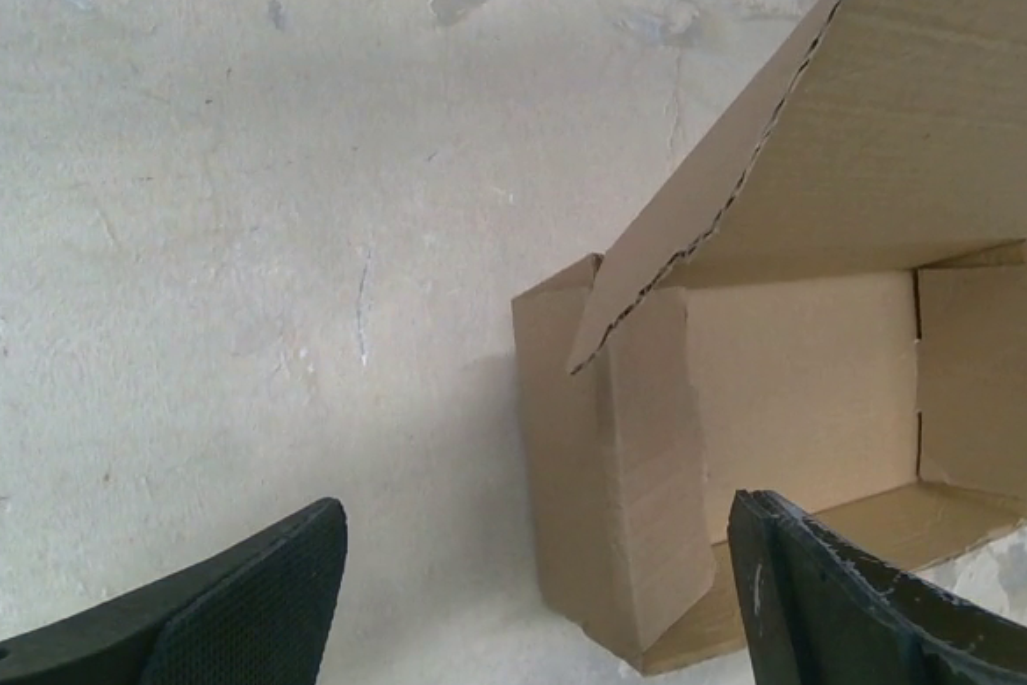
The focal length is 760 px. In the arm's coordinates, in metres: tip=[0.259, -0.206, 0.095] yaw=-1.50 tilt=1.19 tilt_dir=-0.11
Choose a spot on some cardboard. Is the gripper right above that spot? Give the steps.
Cardboard: pixel (1003, 100)
Going straight down, the gripper lands at: (439, 542)
Gap right in the image ~ 0.079 m
Gap up in the image ~ 0.084 m
Image right, in the arm's axes = (cos(yaw), sin(yaw)) = (cos(-1.50), sin(-1.50)) = (0.071, -0.997)
Image up, in the arm's axes = (-sin(yaw), cos(yaw)) = (0.997, 0.071)
Move = gap right * image right + gap up * image up = 0.079 * (0.071, -0.997) + 0.084 * (0.997, 0.071) = (0.089, -0.073) m
Target = tip + move = (0.259, -0.206) + (0.089, -0.073) = (0.348, -0.279) m
Distance to move = sqrt(0.089**2 + (-0.073)**2) = 0.115 m
Lined up (within 0.02 m)? 0.115 >= 0.02, so no
